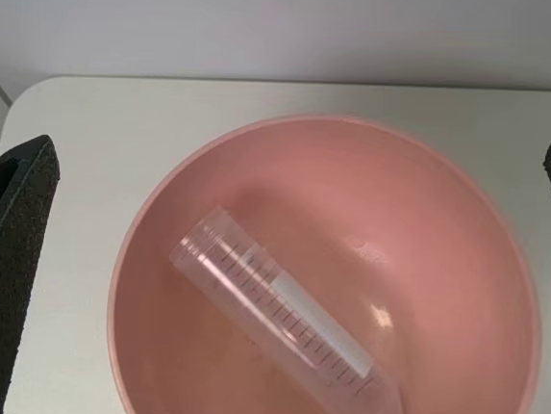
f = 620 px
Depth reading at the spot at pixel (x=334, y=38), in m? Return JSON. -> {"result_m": 0.301}
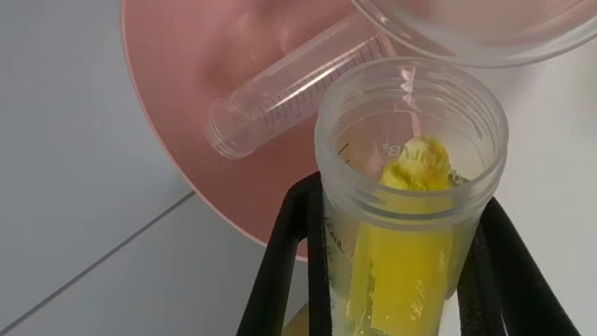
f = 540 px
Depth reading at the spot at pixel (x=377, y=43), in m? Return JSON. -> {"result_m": 0.221}
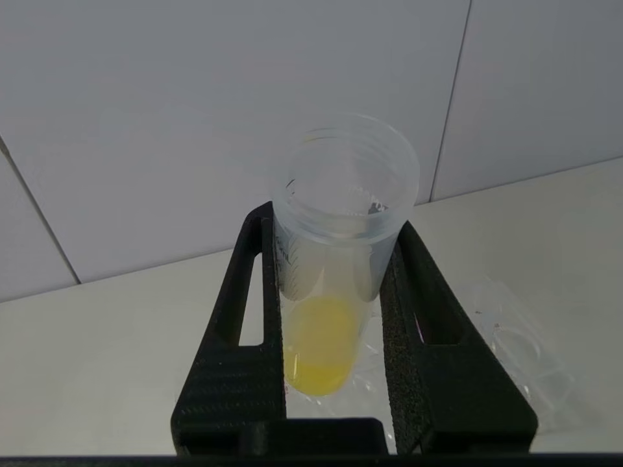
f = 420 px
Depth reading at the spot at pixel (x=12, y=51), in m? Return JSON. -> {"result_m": 0.277}
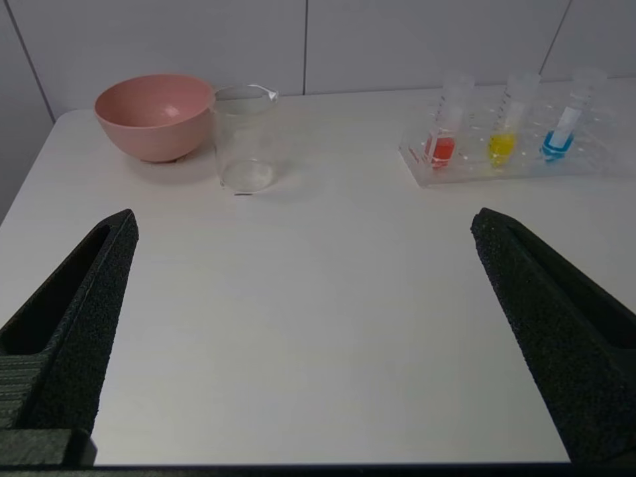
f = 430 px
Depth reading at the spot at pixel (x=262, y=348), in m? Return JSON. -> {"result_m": 0.360}
